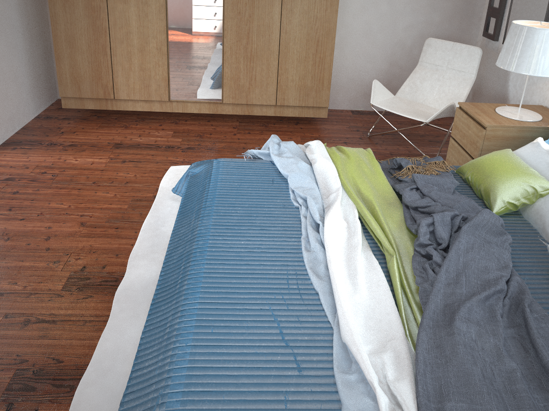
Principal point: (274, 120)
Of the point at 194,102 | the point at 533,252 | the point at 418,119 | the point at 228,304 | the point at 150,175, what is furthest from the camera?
the point at 194,102

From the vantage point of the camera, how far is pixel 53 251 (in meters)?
2.32

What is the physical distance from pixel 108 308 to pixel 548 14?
328 centimetres

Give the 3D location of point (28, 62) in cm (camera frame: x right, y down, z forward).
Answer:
(-200, -47, 380)

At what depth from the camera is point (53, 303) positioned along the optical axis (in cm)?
200

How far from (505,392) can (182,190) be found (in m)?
1.92

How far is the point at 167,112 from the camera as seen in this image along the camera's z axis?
167 inches

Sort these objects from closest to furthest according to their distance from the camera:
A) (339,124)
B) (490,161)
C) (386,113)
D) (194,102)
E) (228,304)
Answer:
1. (228,304)
2. (490,161)
3. (194,102)
4. (339,124)
5. (386,113)

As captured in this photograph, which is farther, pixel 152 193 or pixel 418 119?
pixel 418 119

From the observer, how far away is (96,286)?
211 cm

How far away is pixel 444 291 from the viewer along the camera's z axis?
157 centimetres

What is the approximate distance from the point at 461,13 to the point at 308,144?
92.8 inches

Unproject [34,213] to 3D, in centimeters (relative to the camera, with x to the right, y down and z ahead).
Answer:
(-135, 52, 263)

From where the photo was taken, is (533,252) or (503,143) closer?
(533,252)

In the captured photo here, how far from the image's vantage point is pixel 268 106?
3908 mm

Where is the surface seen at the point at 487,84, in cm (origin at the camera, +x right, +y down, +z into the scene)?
(188, -32, 413)

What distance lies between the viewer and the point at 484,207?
2351 mm

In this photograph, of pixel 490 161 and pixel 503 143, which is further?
pixel 503 143

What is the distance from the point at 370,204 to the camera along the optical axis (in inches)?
85.8

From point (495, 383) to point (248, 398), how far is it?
2.19 ft

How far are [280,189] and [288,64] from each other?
1.57 metres

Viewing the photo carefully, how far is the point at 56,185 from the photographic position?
9.59ft

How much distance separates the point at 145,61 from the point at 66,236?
166cm
